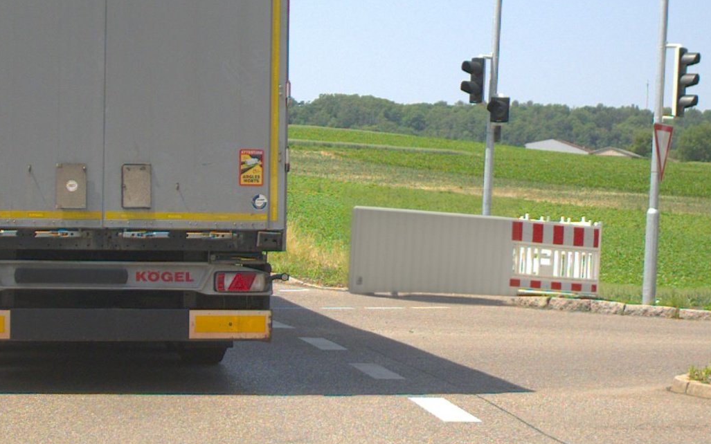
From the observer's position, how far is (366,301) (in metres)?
30.2

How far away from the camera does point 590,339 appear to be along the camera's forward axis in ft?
79.2

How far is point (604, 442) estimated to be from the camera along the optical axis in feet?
47.3

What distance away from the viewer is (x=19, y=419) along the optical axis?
1505cm

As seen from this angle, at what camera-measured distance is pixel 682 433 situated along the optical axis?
1485 cm

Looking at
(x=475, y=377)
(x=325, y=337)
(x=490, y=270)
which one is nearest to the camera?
(x=475, y=377)

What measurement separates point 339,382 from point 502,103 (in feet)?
44.1

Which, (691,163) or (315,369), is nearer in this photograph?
(315,369)

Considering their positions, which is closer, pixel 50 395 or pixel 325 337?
pixel 50 395

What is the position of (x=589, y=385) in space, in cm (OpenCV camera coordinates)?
(177, 123, 1803)

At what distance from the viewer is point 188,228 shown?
51.6ft

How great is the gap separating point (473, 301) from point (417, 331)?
556 cm

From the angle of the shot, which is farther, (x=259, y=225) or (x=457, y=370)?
(x=457, y=370)

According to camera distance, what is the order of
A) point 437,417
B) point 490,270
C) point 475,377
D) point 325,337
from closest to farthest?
point 437,417, point 475,377, point 325,337, point 490,270

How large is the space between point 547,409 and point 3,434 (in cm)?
409

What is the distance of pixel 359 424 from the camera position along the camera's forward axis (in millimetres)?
15018

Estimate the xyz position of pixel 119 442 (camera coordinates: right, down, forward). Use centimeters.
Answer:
(-137, 127, 1372)

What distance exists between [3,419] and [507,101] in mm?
17066

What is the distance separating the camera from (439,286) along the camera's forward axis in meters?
32.9

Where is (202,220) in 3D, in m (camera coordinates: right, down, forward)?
(-1.02, -0.01, 15.78)

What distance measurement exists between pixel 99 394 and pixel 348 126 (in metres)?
2.58

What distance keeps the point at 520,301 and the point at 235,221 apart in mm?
14388

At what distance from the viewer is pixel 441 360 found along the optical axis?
2050 centimetres
